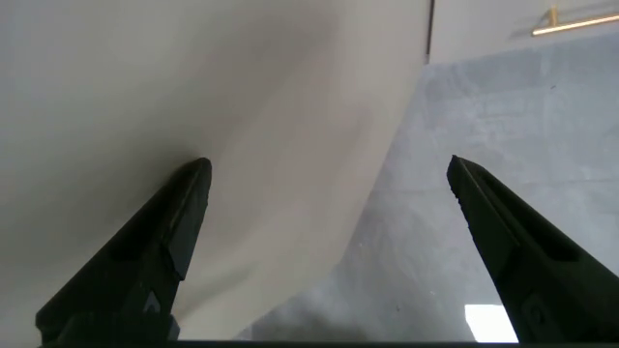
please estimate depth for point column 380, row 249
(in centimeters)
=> 68.2
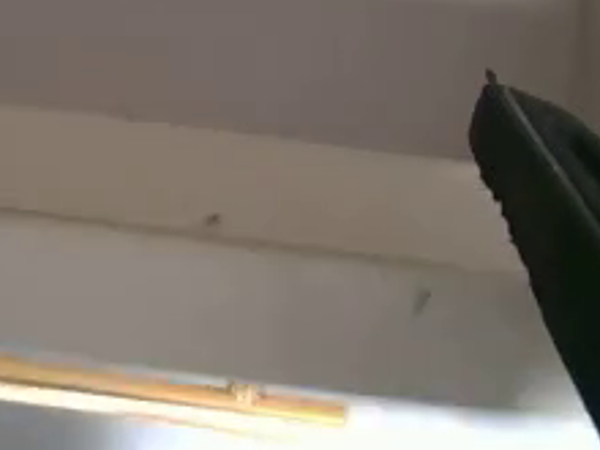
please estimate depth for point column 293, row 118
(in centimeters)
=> 29.2
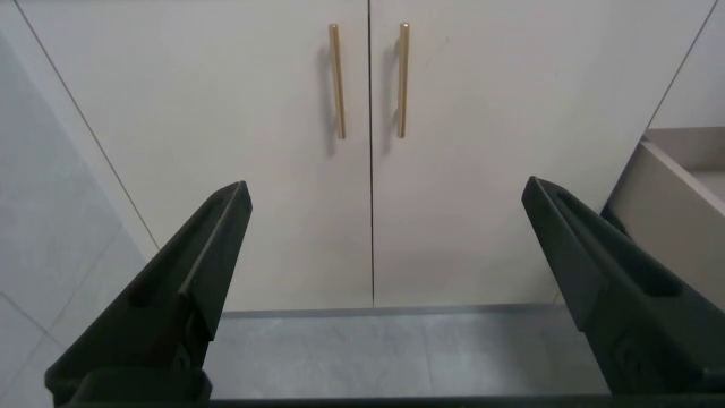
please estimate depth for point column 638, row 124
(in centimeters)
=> 50.7
